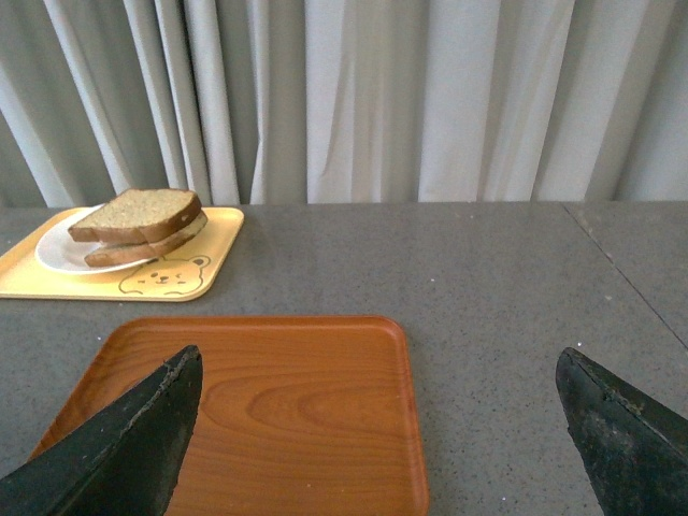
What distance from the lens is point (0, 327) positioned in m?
0.483

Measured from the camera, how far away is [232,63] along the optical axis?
0.606m

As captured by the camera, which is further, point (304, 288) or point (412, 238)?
point (412, 238)

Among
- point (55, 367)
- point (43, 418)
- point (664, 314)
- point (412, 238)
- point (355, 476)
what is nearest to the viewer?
point (355, 476)

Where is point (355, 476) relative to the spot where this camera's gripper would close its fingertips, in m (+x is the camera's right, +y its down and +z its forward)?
(0.000, 0.140, 0.224)

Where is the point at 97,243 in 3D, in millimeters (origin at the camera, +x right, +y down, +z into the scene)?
(-335, -27, 576)

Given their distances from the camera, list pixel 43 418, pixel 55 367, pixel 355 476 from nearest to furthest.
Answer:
pixel 355 476 → pixel 43 418 → pixel 55 367

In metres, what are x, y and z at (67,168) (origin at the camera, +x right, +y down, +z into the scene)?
(-0.460, -0.157, 0.704)

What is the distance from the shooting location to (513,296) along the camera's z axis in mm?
505

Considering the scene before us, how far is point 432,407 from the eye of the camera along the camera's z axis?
0.377 m

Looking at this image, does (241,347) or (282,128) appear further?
(282,128)

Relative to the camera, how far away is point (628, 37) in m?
0.548

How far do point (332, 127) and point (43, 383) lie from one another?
0.468 metres

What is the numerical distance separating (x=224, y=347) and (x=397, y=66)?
17.48 inches

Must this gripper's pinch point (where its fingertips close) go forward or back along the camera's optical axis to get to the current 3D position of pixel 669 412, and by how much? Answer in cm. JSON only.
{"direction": "back", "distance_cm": 2.4}

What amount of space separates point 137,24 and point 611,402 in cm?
67.3

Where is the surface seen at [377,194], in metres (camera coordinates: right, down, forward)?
(0.055, -0.114, 0.705)

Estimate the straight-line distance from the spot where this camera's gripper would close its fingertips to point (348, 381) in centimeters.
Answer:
31.2

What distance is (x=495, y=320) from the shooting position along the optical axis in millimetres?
471

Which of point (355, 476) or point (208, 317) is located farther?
point (208, 317)

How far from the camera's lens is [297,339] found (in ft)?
1.470

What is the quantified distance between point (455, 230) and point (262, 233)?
28.6cm

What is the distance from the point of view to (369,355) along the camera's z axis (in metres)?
0.427

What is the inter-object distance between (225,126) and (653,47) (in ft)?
2.005

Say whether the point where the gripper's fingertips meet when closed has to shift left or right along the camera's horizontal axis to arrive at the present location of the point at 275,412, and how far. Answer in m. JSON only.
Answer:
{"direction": "left", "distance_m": 0.068}

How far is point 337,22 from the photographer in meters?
0.538

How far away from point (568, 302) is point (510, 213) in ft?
0.738
